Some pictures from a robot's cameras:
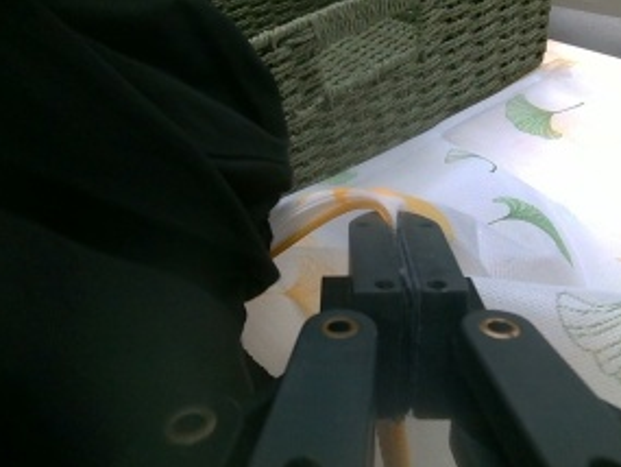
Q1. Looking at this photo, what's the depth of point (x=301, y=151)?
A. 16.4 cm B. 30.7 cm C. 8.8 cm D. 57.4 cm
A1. B

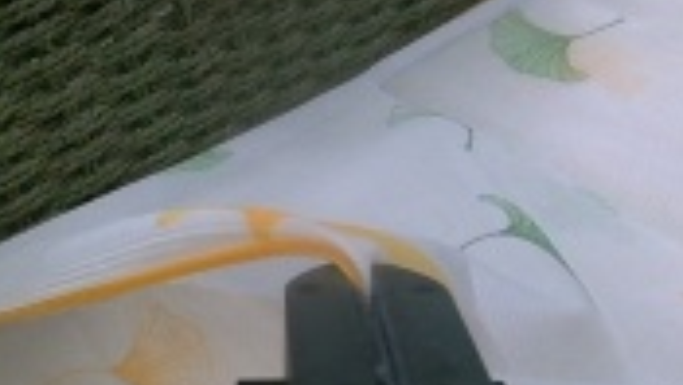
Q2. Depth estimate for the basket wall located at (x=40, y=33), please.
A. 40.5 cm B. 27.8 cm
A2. B

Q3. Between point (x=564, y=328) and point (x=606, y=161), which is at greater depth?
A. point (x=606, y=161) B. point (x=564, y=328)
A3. A

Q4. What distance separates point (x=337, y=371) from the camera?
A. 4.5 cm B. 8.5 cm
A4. B

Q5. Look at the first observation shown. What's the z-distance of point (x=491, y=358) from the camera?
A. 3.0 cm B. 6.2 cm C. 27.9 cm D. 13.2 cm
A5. B

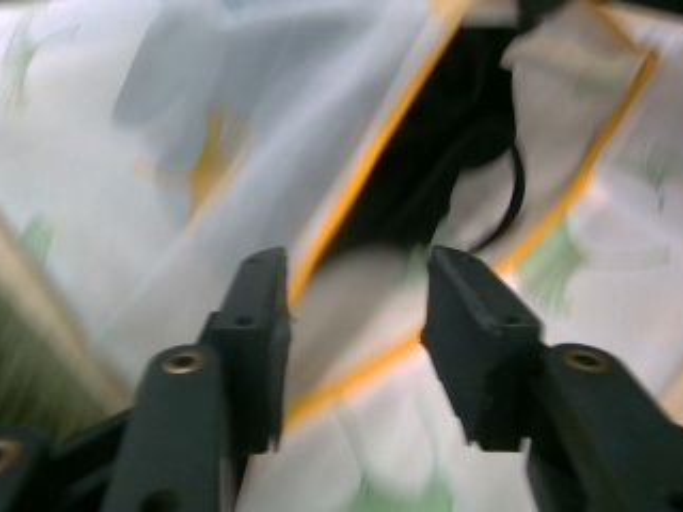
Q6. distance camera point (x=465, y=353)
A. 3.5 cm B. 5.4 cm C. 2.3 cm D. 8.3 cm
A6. D

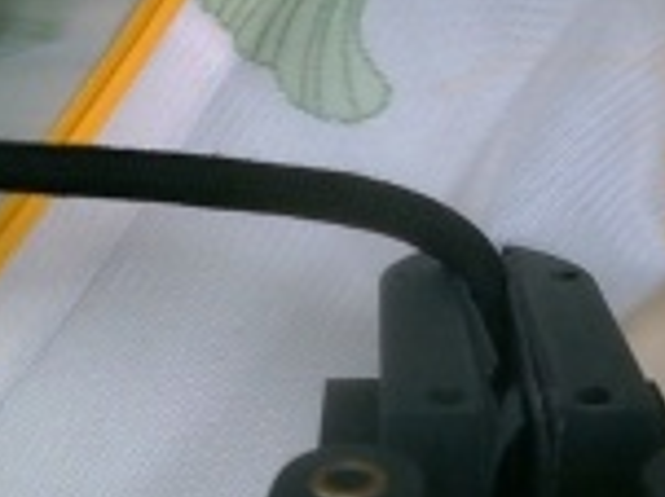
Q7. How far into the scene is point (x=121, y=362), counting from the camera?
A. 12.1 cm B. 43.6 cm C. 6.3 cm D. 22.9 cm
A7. A

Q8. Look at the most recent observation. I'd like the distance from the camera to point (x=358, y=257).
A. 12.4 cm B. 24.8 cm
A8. A

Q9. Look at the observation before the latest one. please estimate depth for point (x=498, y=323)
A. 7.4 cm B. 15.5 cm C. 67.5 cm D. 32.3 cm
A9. A

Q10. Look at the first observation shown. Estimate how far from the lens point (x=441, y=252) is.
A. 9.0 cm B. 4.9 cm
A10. A

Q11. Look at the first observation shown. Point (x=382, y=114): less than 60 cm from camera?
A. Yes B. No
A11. A

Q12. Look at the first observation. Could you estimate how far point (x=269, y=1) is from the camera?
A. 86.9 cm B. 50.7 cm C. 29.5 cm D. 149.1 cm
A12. B

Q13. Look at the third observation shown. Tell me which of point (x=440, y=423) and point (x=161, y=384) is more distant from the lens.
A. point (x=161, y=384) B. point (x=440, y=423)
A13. B

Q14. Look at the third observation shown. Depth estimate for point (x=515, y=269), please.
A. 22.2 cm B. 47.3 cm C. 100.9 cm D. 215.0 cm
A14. A

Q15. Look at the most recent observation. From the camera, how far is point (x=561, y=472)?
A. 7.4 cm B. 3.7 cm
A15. A

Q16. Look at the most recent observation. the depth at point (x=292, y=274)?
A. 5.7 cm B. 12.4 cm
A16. B

